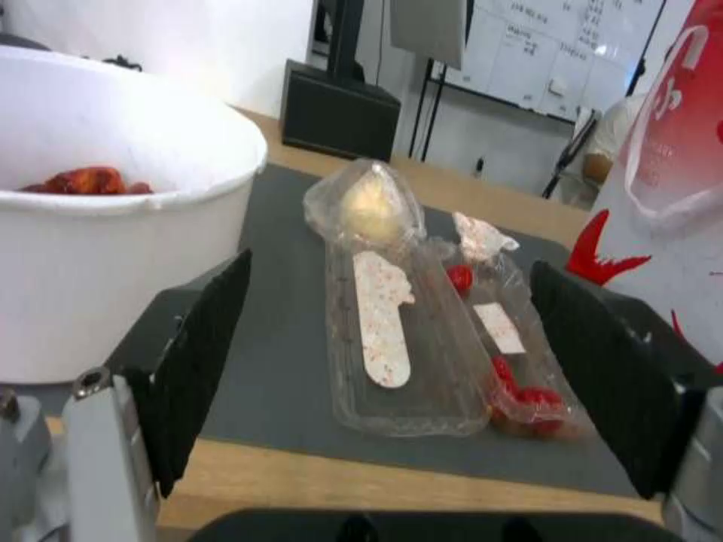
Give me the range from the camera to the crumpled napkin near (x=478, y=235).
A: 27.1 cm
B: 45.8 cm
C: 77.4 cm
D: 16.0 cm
B
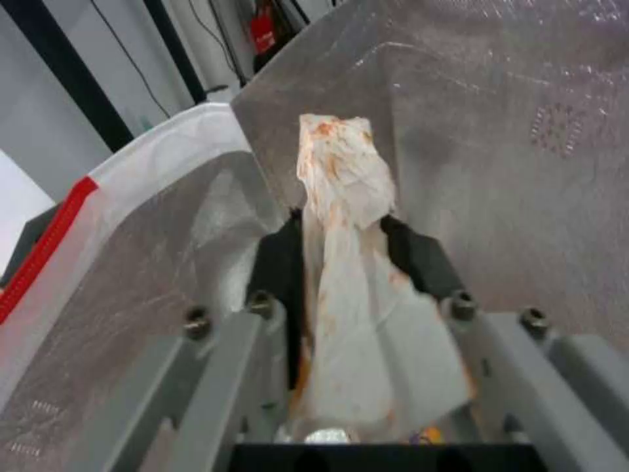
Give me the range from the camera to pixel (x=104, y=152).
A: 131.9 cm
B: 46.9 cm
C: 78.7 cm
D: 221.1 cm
C
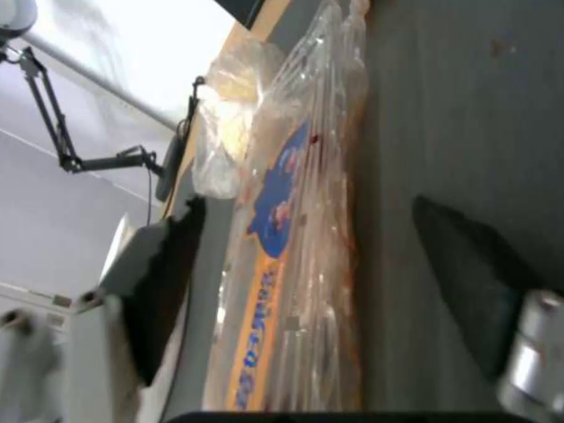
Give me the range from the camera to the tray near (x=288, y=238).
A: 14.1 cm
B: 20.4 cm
A
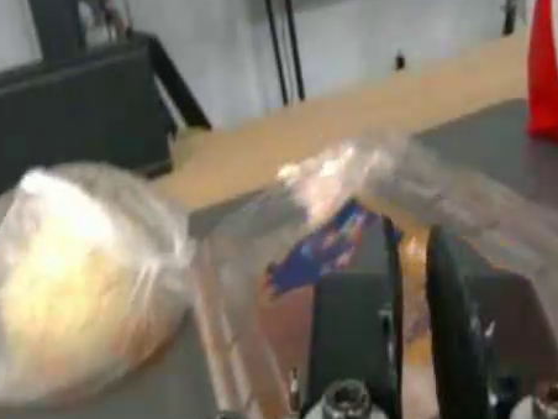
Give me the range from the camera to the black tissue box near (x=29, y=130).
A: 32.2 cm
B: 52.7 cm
B
